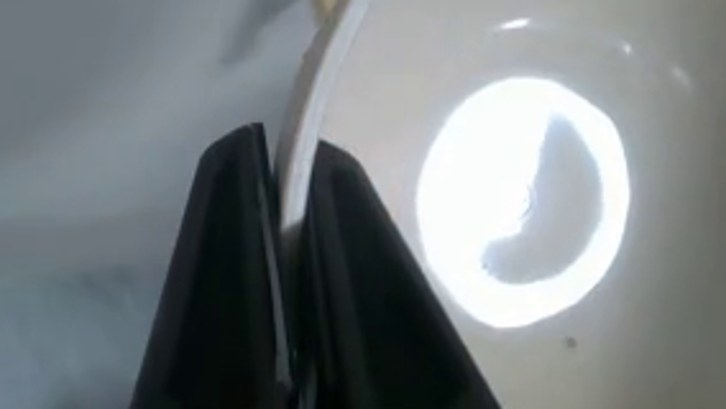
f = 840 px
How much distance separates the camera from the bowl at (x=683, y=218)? 0.170 m.
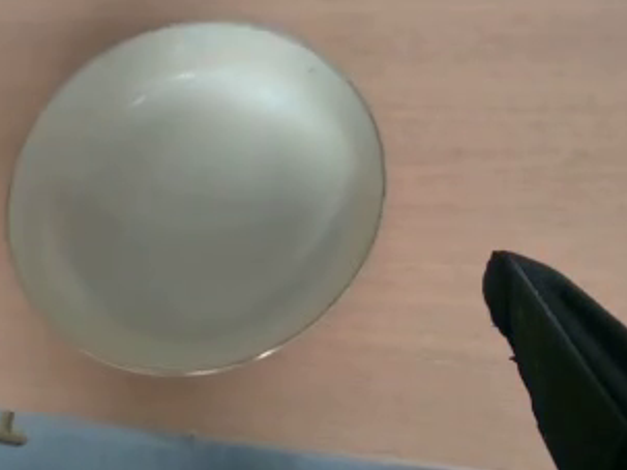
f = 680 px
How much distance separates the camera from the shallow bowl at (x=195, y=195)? 0.251 m.
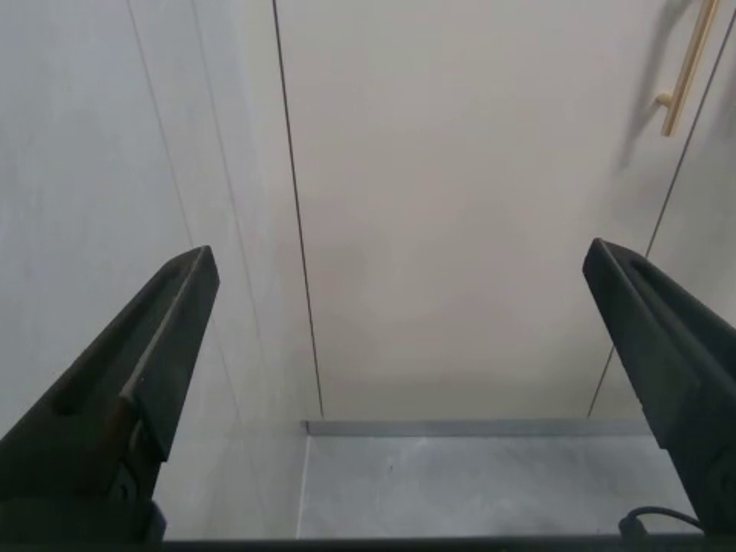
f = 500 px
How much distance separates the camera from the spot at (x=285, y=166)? 0.500 m.
